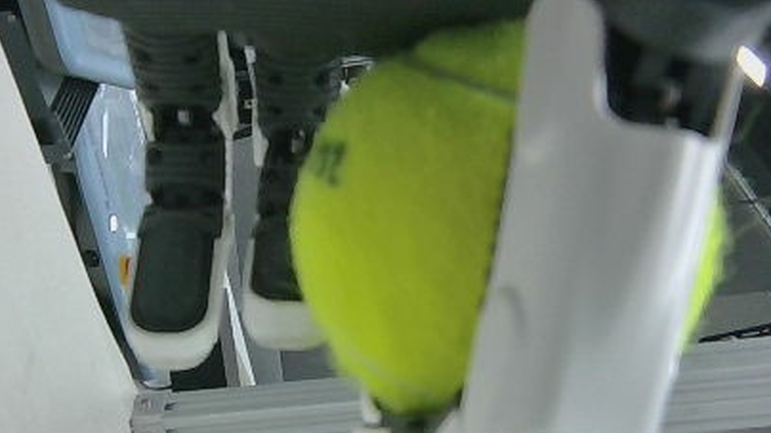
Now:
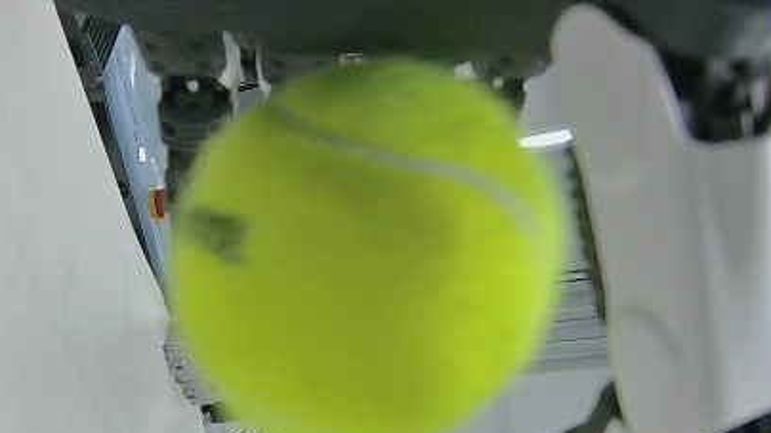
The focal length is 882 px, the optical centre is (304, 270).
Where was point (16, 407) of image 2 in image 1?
out of view
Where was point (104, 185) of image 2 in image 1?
[67, 264]
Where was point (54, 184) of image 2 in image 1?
[15, 269]
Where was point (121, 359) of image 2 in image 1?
out of view
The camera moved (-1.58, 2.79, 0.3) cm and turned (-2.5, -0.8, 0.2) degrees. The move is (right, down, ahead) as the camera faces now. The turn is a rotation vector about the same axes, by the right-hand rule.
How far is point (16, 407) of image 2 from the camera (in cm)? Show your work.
Match in image 1: out of view, so can't triangulate
Depth by eye ≈ 44.3 cm
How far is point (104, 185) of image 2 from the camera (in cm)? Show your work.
Match in image 1: (67, 264)
Lens distortion: small
Without the rotation = (67, 264) rotated by (2.5, 0.8, -0.2) degrees = (80, 226)
Shift in y = 226 − 185 = 41 px
Pixels from centre = 226 − 270 = -44 px
Depth = (focal length × move down − pixels from centre × move ahead) / shift = (882 × 2.79 − (-44) × 0.3) / 41 = (2460.78 − (-13.2)) / 41 = 2473.98 / 41 = 60.3 cm
